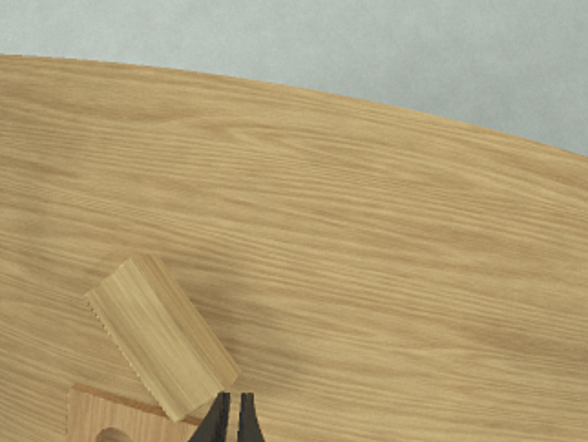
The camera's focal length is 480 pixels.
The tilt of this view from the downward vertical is 5 degrees.
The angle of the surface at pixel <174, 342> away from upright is 89 degrees.
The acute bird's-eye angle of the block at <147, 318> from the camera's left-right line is 53 degrees.
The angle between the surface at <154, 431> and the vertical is 90 degrees.
